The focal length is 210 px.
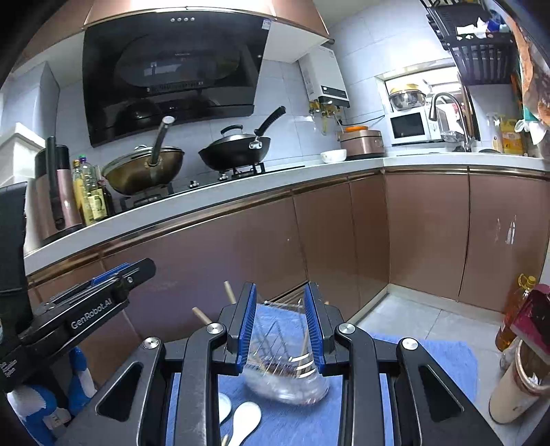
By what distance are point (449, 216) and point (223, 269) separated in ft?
3.052

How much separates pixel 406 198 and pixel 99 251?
3.841 feet

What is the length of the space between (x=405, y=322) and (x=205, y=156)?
1.234 m

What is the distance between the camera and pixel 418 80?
3.209 feet

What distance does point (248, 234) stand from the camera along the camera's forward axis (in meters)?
0.572

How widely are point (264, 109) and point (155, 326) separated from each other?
1.253m

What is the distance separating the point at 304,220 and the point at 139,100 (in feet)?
2.874

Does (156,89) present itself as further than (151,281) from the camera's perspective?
Yes

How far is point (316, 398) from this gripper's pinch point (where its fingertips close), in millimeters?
249

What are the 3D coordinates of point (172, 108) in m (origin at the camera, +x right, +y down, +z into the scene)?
(-0.505, -0.590, 0.776)

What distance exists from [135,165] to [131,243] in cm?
28.1

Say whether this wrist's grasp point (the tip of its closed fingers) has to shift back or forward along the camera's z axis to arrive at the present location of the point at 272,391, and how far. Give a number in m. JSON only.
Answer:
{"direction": "forward", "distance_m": 0.124}

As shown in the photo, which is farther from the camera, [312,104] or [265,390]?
[312,104]

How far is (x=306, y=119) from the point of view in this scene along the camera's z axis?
1.330 meters

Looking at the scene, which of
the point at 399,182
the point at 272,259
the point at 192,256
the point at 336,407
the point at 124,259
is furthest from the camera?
the point at 399,182

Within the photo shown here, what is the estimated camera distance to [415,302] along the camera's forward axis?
982 millimetres

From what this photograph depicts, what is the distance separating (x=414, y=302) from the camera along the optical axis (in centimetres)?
98.9

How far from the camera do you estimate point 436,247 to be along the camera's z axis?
81.0cm

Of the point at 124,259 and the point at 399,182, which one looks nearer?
the point at 124,259

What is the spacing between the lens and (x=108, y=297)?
8.9 cm

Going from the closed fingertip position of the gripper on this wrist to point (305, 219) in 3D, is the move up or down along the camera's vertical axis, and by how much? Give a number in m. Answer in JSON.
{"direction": "up", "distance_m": 0.082}

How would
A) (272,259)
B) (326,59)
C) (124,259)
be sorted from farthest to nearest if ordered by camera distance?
(326,59), (272,259), (124,259)

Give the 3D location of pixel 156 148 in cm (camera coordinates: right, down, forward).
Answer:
(-34.1, -23.4, 47.8)

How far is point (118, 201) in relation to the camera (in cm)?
74.2

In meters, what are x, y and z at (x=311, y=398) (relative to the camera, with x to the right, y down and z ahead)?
(0.046, 0.244, 0.240)

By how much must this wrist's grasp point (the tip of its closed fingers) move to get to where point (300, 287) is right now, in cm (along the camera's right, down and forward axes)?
(7.0, 14.8, 57.4)

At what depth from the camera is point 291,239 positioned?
2.162 feet
